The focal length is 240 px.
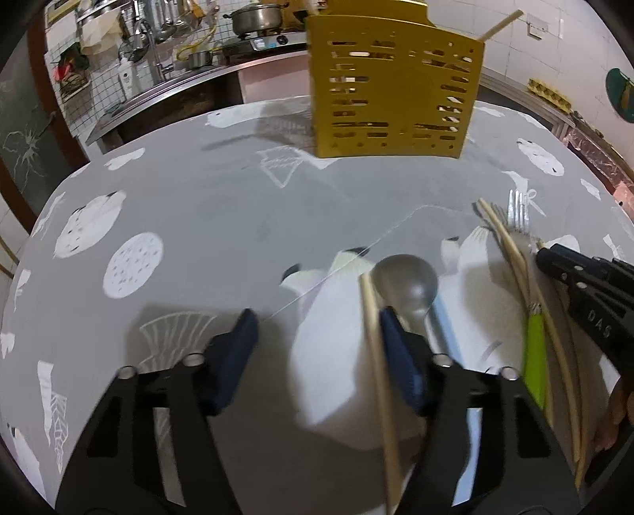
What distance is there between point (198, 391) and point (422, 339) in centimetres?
8.3

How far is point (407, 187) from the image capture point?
0.178m

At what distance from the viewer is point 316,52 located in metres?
0.133

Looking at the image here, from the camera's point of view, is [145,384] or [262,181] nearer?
[145,384]

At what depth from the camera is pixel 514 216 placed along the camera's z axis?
14.9 cm

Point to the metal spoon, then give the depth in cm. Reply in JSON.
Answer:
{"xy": [403, 277], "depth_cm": 12.6}

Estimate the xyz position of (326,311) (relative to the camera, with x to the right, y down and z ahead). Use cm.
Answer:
(0.5, 3.0, 12.3)

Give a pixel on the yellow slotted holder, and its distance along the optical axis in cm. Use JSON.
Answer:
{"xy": [396, 91], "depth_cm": 16.0}

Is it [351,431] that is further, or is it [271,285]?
[271,285]

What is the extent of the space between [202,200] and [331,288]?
127 millimetres

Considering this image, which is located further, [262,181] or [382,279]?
[262,181]

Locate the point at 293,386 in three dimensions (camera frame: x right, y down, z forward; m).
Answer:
(-0.011, 0.062, 0.100)

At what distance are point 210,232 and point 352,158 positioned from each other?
0.133 metres

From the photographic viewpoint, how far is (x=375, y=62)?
0.460 ft

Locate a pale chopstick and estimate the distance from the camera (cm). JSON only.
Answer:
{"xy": [375, 349], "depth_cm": 10.7}

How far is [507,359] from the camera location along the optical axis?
0.309 ft

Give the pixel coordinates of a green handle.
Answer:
[534, 349]

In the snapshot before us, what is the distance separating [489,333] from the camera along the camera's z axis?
0.345 ft

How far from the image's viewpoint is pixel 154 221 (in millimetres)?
170

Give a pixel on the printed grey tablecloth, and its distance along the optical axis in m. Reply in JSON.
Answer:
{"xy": [197, 197], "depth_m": 0.182}

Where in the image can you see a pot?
(258, 17)

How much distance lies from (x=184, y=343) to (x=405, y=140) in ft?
0.760

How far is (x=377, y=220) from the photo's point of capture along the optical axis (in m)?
0.158
